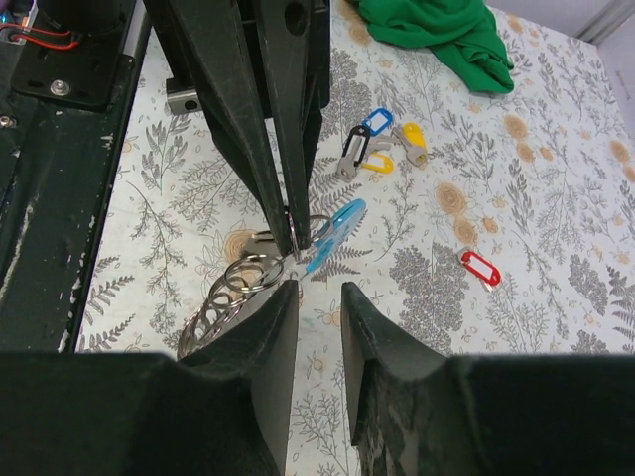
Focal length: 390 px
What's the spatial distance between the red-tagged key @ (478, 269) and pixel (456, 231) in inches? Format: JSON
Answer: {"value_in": 1.8}
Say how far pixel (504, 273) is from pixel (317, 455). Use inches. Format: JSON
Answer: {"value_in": 10.7}
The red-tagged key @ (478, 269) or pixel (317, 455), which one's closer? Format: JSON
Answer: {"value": "pixel (317, 455)"}
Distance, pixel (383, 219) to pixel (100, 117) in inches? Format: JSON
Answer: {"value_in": 10.8}
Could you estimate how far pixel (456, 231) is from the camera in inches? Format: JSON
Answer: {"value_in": 16.5}
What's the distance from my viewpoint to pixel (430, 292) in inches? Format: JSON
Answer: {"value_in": 14.9}
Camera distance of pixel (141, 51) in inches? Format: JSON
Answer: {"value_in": 14.7}
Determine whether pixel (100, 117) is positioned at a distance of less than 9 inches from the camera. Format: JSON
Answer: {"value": false}
